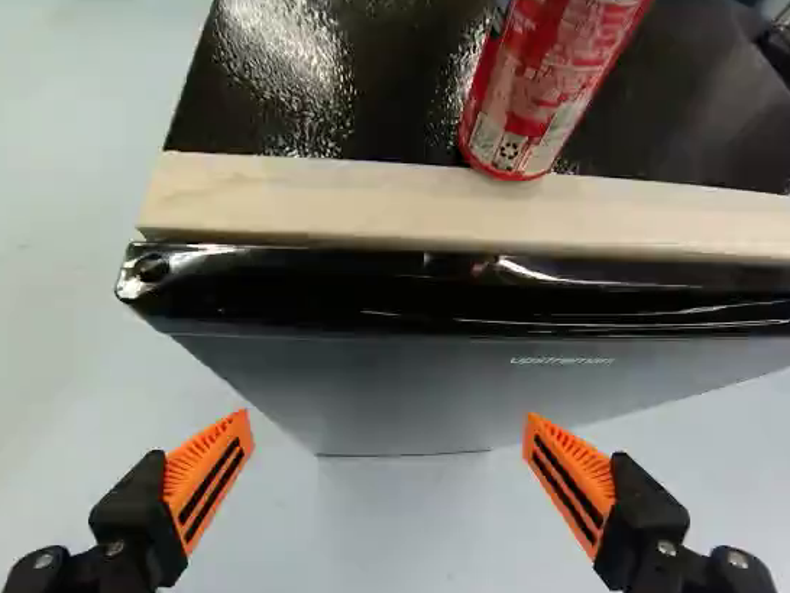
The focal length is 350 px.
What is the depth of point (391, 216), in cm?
18.8
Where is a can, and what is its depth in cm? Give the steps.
Location: (553, 87)
Endpoints: (499, 35), (593, 92)
Apparent size = √((593 − 499)² + (92 − 35)²) = 110 px
True size ≈ 4.8 cm
Depth = focal length × true size ÷ apparent size = 350 × 4.8 ÷ 110 = 15.3 cm
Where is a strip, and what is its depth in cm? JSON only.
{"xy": [349, 200], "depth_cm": 19.0}
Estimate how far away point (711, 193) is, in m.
0.212
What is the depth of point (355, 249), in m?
0.182
